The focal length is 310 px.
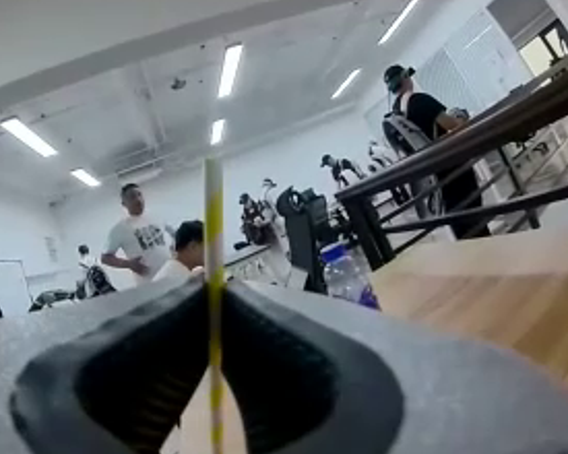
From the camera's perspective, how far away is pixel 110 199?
196.45 inches

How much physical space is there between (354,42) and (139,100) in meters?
3.713

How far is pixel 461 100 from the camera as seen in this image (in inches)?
191.09

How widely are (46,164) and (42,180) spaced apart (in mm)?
571

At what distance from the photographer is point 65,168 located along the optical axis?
13.996 feet

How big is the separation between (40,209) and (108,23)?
196.45 inches

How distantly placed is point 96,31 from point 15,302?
427.8 cm

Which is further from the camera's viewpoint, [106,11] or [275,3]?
[275,3]

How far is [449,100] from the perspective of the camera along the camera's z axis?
198.25 inches

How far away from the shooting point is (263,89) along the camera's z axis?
487.5 centimetres

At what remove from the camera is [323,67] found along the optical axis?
5.002m

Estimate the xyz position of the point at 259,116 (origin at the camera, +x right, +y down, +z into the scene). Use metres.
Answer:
(-0.398, -1.936, 5.311)

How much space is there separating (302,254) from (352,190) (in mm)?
531

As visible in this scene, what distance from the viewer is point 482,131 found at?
78.2 centimetres

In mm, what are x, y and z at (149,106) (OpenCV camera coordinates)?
(-1910, -1681, 3949)

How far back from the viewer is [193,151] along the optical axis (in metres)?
5.100

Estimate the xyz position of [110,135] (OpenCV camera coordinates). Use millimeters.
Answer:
(-2641, -1307, 4140)

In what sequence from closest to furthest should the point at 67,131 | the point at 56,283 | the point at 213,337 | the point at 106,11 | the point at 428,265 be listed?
1. the point at 213,337
2. the point at 428,265
3. the point at 106,11
4. the point at 67,131
5. the point at 56,283

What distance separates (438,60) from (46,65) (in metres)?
5.796

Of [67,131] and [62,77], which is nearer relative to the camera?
[62,77]

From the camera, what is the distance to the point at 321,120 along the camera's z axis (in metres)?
5.668

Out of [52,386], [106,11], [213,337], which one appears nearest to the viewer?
[52,386]

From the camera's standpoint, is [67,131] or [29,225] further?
[29,225]
